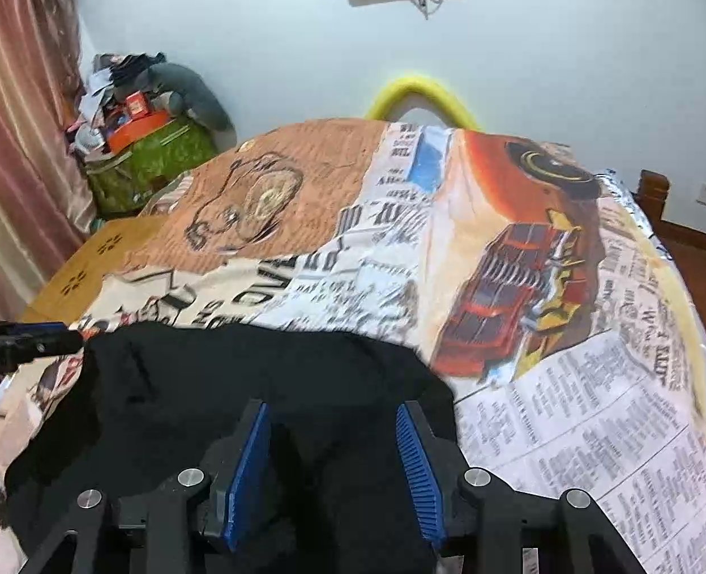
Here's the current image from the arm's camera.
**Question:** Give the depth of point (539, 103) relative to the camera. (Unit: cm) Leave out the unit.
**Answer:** 98.6

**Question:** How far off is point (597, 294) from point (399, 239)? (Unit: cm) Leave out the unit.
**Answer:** 17.7

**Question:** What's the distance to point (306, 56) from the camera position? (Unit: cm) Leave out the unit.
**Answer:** 114.8

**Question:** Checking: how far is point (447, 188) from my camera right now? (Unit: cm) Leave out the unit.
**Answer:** 44.4

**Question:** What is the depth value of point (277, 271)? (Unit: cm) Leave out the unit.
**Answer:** 33.4

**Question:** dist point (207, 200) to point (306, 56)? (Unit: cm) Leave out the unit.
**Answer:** 94.1

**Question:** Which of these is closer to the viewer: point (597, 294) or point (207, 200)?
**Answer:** point (597, 294)

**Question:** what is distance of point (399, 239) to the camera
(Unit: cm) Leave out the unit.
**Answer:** 29.5

